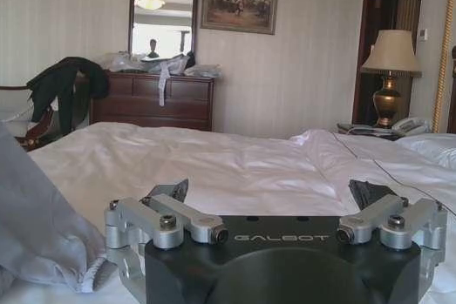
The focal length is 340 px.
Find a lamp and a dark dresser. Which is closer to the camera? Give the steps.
Lamp: at (391, 59), depth ≈ 240.6 cm
Dark dresser: at (132, 100), depth ≈ 325.9 cm
Depths: 240.6 < 325.9
Answer: lamp
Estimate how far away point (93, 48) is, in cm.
365.6
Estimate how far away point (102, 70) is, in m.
3.193
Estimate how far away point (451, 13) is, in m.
2.246
